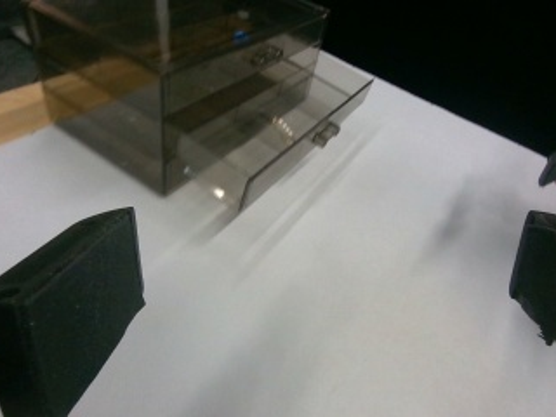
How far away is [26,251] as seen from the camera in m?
0.246

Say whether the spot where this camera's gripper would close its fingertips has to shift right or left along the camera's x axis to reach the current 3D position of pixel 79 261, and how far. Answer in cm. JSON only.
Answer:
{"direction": "left", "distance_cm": 4.9}

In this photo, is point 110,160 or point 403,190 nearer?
point 110,160

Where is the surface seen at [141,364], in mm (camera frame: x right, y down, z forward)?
(-76, 87, 212)

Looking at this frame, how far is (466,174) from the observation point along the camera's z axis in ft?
1.377

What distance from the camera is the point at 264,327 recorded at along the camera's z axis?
24.2cm

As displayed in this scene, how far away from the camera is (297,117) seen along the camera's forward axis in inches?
16.77

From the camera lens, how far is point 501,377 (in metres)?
0.251

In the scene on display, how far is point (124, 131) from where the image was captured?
0.282m

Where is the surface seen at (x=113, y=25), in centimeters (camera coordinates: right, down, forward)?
(-13.7, -15.3, 31.4)

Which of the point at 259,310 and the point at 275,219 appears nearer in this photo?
the point at 259,310

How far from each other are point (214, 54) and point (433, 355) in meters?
0.259

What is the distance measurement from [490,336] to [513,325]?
27mm

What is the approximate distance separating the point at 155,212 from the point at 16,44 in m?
1.733

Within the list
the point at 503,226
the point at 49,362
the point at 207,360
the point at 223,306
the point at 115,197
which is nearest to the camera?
the point at 49,362

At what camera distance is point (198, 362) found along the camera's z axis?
8.63 inches

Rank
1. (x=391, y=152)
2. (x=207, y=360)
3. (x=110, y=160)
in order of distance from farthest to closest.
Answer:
1. (x=391, y=152)
2. (x=110, y=160)
3. (x=207, y=360)

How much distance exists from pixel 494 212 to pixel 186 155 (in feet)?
1.022

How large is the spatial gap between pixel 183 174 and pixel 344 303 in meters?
0.159

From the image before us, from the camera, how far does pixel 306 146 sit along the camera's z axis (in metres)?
0.316

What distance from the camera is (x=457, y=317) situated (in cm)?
27.9

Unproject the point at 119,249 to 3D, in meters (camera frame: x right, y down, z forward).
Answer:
(-0.034, 0.009, 0.080)

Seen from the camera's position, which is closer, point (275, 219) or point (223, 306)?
point (223, 306)

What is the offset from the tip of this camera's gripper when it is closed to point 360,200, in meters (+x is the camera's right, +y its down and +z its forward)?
(0.063, -0.014, 0.238)

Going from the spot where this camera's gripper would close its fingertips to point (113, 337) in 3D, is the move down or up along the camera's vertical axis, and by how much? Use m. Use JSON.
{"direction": "down", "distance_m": 0.020}

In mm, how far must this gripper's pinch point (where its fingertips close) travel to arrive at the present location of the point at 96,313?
64
